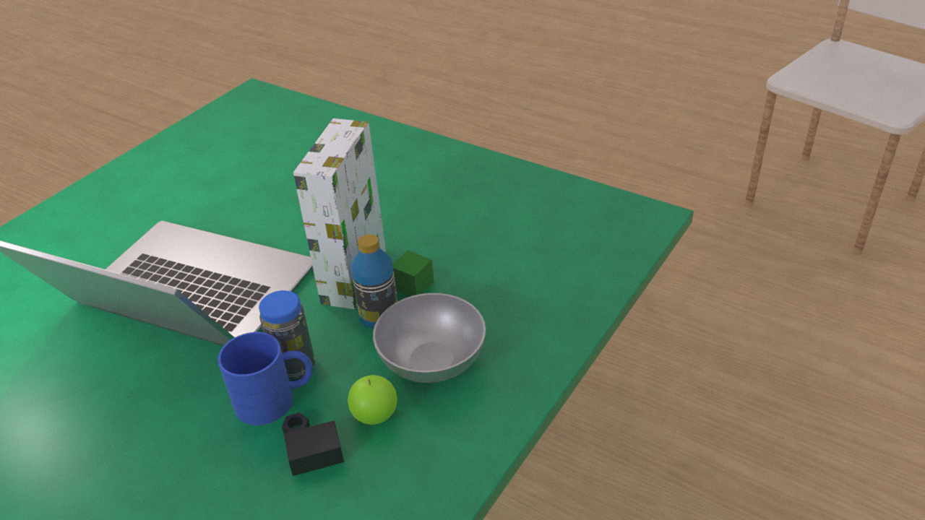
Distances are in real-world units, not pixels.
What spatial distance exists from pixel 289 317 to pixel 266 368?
0.08m

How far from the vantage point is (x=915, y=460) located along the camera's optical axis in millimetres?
2014

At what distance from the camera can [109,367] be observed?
4.151ft

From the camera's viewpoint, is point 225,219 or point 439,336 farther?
point 225,219

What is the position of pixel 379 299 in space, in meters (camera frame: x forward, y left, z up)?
(1.264, 0.126, -0.059)

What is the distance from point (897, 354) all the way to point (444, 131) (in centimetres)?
178.7

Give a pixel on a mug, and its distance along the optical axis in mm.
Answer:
(264,386), 1123 mm

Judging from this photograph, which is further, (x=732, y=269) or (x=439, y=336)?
(x=732, y=269)

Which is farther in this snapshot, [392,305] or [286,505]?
[392,305]

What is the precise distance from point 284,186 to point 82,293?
44.8cm

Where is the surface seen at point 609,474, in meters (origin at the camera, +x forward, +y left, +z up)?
(2.023, -0.355, -0.519)

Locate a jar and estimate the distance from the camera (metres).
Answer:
[287,328], 1.158 metres

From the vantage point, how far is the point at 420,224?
4.940 ft

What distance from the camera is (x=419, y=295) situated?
1.27 metres

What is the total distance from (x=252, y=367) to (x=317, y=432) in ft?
0.53

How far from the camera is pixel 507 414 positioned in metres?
1.16

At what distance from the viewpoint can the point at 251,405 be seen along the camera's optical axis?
1138 millimetres

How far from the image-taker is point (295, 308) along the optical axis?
1.16 meters

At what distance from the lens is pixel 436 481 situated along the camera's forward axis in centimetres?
107.9
